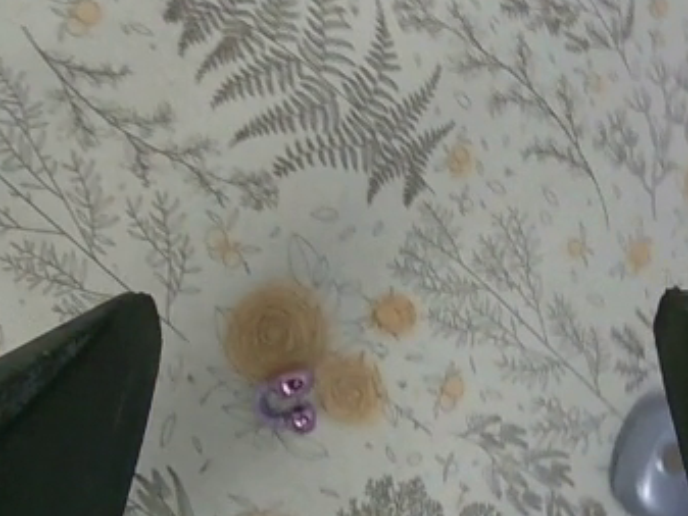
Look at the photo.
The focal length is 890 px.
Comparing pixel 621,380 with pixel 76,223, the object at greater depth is pixel 621,380.
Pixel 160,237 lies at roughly 14.3 in from the camera.
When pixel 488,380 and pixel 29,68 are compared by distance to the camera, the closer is pixel 29,68.
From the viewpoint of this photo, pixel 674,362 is 5.5 in away.
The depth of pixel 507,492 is 16.5 in.
